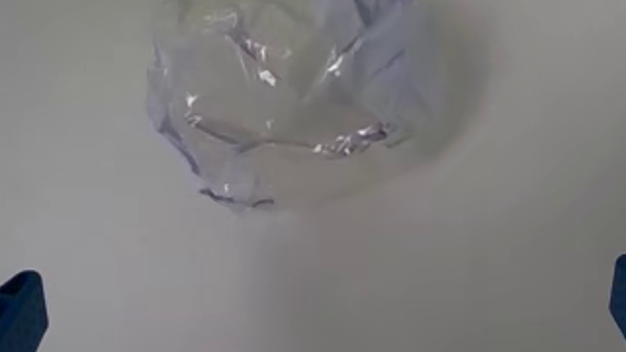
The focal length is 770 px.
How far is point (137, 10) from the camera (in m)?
0.25
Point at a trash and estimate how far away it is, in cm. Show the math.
Location: (312, 65)
Edges: (174, 144), (421, 7)
Size in the image = sqrt((421 - 174)^2 + (144 - 7)^2) = 282 px
Physical size ≈ 7.0 cm
Depth = focal length * physical size / size in the image = 770 * 7.0 / 282 = 19.1 cm
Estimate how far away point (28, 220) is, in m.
0.24
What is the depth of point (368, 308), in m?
0.23
